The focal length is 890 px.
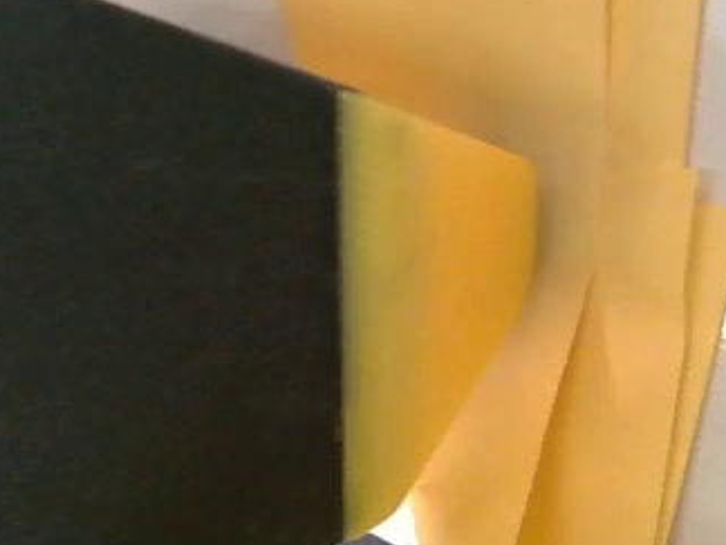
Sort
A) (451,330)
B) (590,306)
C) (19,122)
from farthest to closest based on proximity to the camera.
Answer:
1. (590,306)
2. (451,330)
3. (19,122)

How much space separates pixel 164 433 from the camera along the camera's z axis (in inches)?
2.39

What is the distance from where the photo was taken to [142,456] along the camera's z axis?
0.06 metres

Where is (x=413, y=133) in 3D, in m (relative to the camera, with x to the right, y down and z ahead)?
(0.003, -0.010, 0.066)

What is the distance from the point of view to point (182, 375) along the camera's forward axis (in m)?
0.06

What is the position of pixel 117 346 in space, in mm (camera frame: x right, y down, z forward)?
(-16, 5, 58)

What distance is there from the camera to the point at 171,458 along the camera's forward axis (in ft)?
0.20

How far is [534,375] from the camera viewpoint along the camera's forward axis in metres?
0.10

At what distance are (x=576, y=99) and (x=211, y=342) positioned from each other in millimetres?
57

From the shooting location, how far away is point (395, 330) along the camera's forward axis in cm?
6.8

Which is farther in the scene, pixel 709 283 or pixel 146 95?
pixel 709 283

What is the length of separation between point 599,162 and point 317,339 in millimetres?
48

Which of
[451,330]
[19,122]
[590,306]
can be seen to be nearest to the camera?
[19,122]

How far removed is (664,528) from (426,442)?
36 mm

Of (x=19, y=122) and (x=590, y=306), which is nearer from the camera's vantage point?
(x=19, y=122)

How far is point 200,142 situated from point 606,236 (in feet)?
0.18

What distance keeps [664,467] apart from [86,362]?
0.07 m

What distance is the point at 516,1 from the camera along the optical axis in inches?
4.13

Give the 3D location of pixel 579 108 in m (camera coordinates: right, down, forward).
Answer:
(0.023, -0.018, 0.101)

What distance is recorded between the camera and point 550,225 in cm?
10.2

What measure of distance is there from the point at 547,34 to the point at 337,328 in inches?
2.10

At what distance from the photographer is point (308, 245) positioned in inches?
2.46

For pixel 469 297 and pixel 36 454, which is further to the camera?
pixel 469 297
